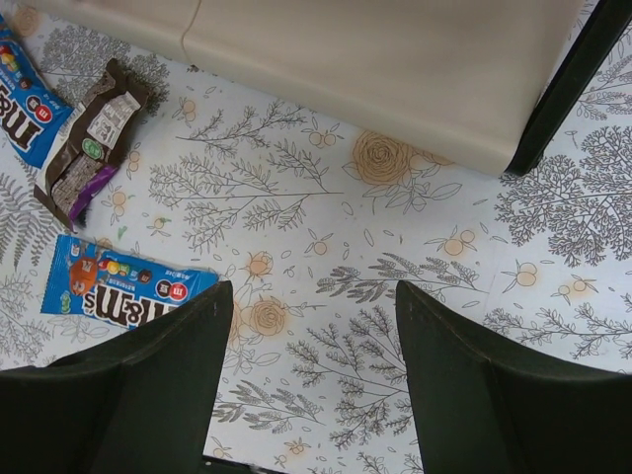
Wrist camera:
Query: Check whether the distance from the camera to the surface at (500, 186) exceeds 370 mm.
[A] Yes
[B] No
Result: B
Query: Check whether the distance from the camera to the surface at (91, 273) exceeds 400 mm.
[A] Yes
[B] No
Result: B
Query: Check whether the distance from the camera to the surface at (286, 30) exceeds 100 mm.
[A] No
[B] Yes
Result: B
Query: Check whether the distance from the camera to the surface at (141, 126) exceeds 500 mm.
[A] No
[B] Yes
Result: A
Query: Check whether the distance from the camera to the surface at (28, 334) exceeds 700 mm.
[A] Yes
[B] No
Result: B
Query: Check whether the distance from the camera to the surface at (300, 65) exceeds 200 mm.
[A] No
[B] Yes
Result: B
